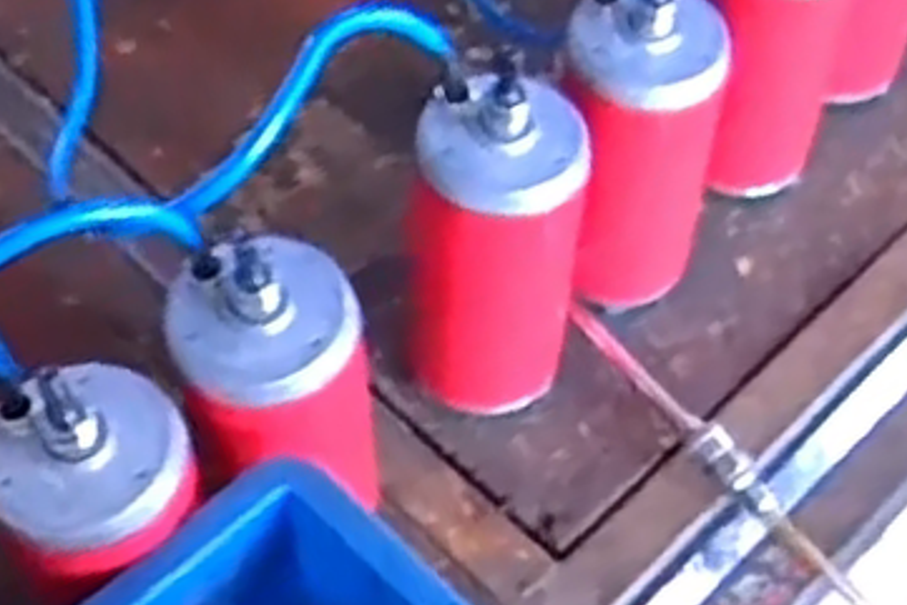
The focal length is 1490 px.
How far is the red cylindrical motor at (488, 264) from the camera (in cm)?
70.2
